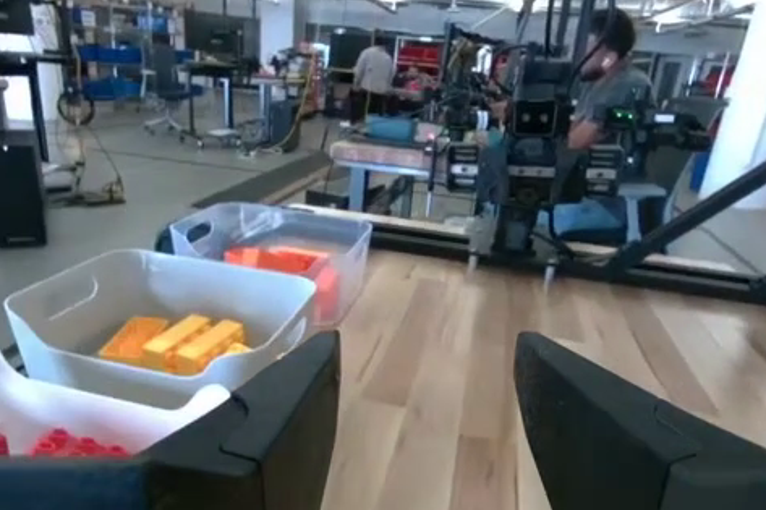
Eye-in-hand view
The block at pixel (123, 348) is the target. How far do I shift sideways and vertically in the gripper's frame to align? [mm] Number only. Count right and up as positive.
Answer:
[-222, -146]
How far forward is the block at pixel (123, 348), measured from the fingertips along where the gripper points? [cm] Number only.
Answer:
26.9
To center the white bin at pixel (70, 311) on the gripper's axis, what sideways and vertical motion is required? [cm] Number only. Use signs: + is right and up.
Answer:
[-26.5, -11.9]
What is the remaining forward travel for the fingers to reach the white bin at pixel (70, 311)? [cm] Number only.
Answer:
27.9
